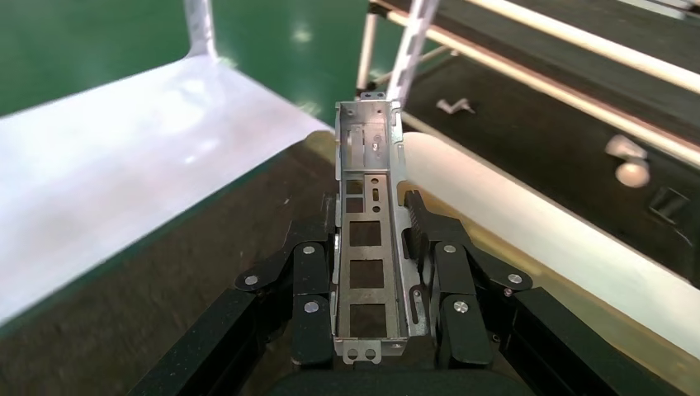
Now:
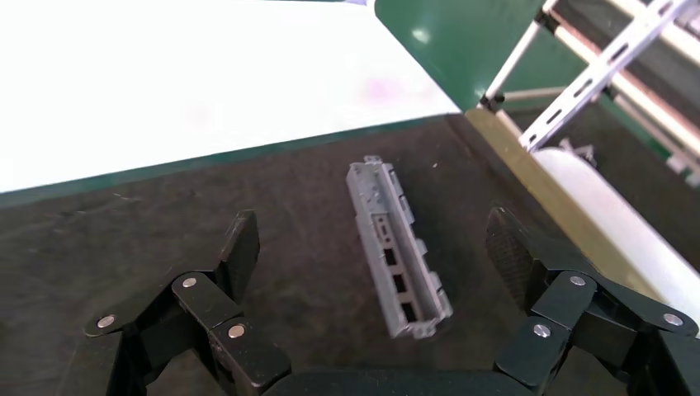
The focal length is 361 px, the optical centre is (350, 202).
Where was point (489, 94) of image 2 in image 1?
[360, 84]
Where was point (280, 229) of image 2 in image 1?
[154, 324]
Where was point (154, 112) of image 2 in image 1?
[14, 249]
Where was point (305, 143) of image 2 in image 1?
[160, 231]
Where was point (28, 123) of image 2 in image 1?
out of view
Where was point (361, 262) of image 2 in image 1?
hidden
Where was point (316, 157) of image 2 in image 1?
[174, 241]
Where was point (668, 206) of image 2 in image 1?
[541, 124]
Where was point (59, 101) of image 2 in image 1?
out of view
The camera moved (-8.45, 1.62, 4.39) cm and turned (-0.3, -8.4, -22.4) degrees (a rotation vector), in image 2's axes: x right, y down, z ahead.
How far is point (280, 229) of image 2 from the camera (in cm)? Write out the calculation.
In image 1: (154, 324)
Lens distortion: small
With the camera's turn undone = (154, 324) rotated by (0.3, 8.4, 22.4) degrees = (189, 245)
Shift in x = 189 - 280 = -91 px
Pixels from centre = 189 - 350 = -161 px
Depth = (focal length · move right - pixels from centre · move ahead) / shift = (361 · (-8.45) - (-161) · 4.39) / (-91) = (-3050.45 - (-706.79)) / (-91) = -2343.66 / (-91) = 25.8 cm
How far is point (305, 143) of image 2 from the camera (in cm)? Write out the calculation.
In image 1: (160, 231)
Lens distortion: small
With the camera's turn undone = (160, 231) rotated by (0.3, 8.4, 22.4) degrees = (225, 167)
Shift in x = 225 - 305 = -80 px
Pixels from centre = 225 - 350 = -125 px
Depth = (focal length · move right - pixels from centre · move ahead) / shift = (361 · (-8.45) - (-125) · 4.39) / (-80) = (-3050.45 - (-548.75)) / (-80) = -2501.7 / (-80) = 31.3 cm
